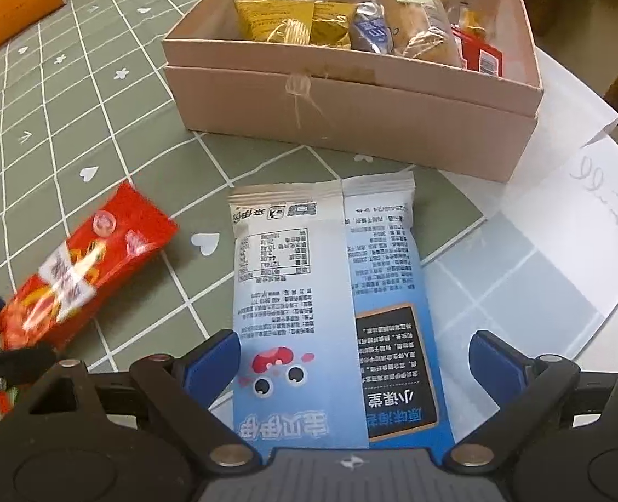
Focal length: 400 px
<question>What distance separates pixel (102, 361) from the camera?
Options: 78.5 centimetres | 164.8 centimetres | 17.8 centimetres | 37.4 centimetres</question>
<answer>17.8 centimetres</answer>
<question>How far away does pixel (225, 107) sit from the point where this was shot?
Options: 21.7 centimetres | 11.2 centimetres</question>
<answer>21.7 centimetres</answer>
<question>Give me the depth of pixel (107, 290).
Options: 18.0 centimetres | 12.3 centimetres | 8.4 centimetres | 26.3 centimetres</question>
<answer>18.0 centimetres</answer>
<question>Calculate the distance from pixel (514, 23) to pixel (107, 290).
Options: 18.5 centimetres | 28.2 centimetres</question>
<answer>28.2 centimetres</answer>
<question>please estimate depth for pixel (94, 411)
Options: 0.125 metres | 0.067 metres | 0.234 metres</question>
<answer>0.067 metres</answer>
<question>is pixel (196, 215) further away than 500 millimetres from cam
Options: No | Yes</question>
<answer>No</answer>
